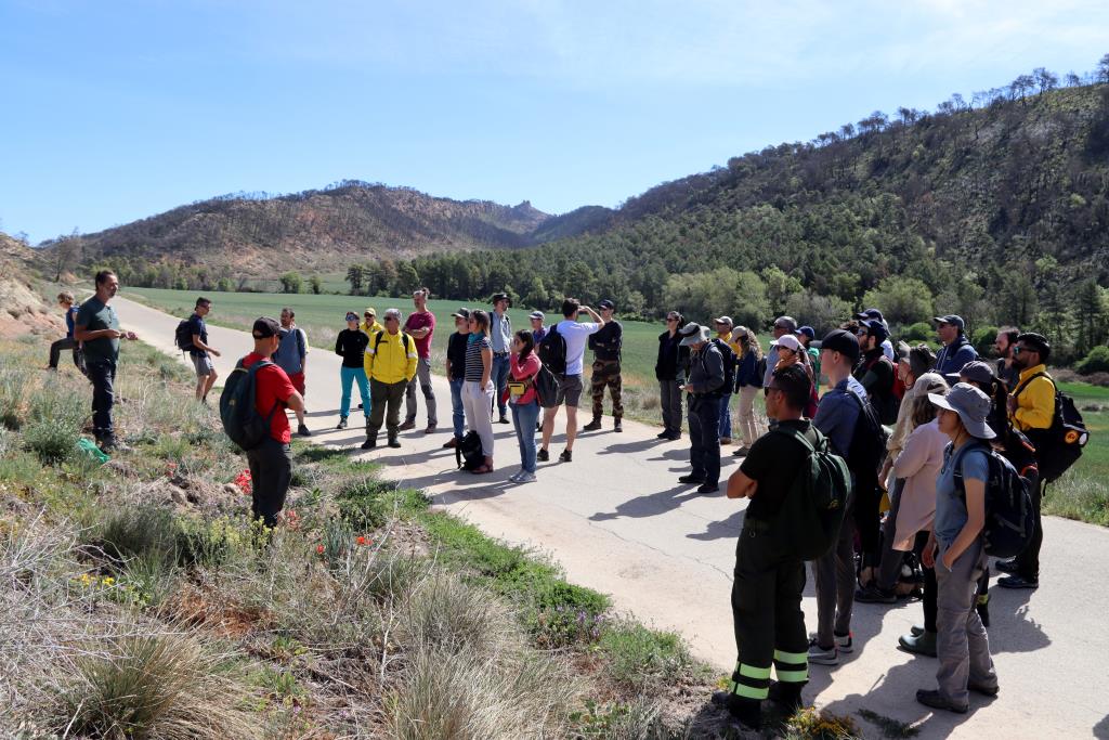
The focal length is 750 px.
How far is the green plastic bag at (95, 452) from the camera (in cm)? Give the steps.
Edges: (78, 439), (108, 462)
Real span: about 38.1 cm
Apparent span = sqrt((108 - 78)^2 + (462 - 439)^2) = 38 px
Distance from the camera = focal length * real span / apparent span = 750 * 38.1 / 38 = 752.0 cm
